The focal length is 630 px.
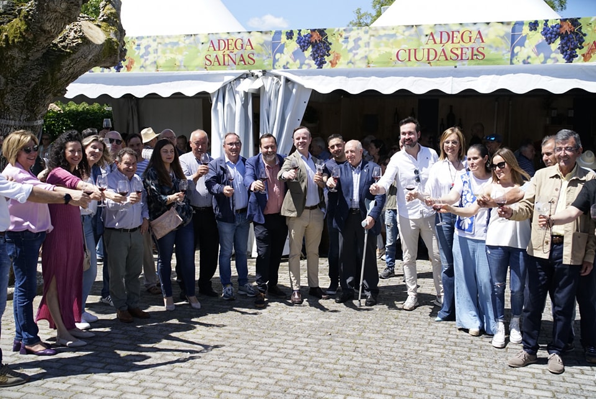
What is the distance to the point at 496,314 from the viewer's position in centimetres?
561

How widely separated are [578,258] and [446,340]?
4.73 ft

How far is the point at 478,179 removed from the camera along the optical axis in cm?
575

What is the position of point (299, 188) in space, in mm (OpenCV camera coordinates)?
(17, -116, 6684)

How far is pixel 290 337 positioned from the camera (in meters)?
5.70

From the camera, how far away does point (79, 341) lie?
5387 mm

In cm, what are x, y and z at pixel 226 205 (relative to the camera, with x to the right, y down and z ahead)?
(-76, 6, 671)

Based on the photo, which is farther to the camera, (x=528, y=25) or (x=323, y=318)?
(x=528, y=25)

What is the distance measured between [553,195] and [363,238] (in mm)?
2292

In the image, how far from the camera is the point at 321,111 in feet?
45.0

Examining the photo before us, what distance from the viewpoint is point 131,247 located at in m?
5.98

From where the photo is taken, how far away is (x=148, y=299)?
695cm

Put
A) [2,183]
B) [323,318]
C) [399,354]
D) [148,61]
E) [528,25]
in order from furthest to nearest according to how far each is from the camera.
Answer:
1. [148,61]
2. [528,25]
3. [323,318]
4. [399,354]
5. [2,183]

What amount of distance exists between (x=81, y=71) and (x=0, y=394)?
3985mm

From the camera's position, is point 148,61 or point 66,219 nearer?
point 66,219

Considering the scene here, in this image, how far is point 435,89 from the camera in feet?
27.0

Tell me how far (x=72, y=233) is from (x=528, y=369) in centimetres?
391

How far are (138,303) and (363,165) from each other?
107 inches

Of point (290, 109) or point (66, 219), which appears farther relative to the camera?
point (290, 109)

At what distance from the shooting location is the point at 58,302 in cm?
533

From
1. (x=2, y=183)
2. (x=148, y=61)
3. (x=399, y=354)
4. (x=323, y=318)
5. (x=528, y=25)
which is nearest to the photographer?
(x=2, y=183)

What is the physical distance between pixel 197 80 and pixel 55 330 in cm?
455

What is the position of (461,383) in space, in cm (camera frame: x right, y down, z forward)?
(122, 136, 467)
